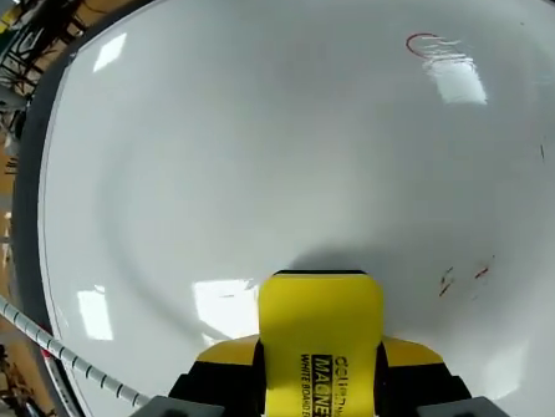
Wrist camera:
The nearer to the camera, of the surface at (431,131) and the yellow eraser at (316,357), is the yellow eraser at (316,357).
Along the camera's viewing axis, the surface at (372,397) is 7.8 cm out.
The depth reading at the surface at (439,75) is 13.3 cm.
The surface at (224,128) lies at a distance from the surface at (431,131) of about 12.4 cm.
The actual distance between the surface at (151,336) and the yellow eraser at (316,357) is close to 12.3 cm.
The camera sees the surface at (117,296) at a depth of 15.7 cm.
